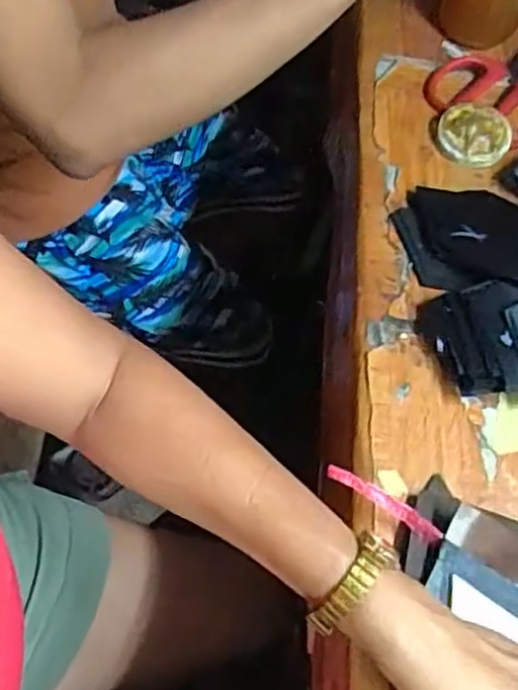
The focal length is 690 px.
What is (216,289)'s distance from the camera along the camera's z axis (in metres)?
0.810

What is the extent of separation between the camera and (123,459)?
15.03 inches

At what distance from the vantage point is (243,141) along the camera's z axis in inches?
35.69

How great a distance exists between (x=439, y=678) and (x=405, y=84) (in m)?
0.487

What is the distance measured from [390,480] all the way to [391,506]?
0.027 meters

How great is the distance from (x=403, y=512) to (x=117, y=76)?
325mm

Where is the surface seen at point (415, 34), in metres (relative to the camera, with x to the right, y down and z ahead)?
(0.148, -0.296, 0.660)

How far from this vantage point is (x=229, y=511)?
1.199 feet

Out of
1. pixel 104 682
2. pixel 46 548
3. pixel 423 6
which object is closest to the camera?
pixel 46 548

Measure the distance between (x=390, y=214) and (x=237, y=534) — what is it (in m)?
0.289

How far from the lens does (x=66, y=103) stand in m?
0.445

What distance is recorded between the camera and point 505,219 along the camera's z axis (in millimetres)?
523

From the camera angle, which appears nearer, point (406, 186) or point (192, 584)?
point (406, 186)

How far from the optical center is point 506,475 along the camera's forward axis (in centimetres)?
45.0

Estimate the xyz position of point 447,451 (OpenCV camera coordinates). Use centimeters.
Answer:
(11.9, 6.7, 45.0)

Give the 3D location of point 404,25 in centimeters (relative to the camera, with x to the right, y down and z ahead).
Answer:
(13.7, -30.4, 65.7)

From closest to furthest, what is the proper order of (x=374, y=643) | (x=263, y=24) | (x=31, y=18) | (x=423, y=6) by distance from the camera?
(x=374, y=643) → (x=31, y=18) → (x=263, y=24) → (x=423, y=6)

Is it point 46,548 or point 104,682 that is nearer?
point 46,548

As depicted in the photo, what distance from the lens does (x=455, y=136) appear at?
1.891 ft

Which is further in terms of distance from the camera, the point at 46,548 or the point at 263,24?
the point at 46,548

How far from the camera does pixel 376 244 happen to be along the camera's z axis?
52.5 cm

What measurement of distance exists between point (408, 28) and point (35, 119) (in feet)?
1.270

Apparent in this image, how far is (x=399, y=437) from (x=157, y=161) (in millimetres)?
537
